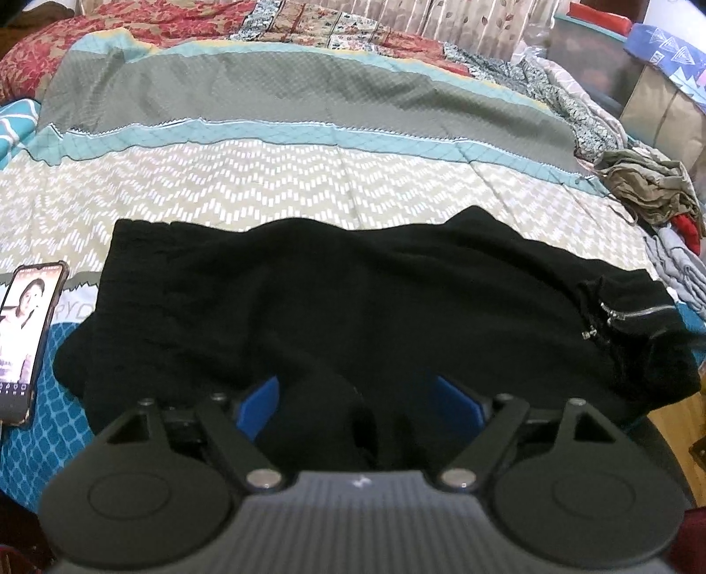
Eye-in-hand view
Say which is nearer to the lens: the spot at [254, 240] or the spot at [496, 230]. the spot at [254, 240]
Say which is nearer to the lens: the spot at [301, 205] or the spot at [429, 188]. the spot at [301, 205]
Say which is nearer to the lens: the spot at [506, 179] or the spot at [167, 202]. the spot at [167, 202]
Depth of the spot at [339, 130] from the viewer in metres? 0.476 m
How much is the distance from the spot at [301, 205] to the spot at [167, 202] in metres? 0.144 m
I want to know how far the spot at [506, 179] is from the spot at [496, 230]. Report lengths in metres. 0.225 m
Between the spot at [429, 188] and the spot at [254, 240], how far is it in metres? 0.274 m
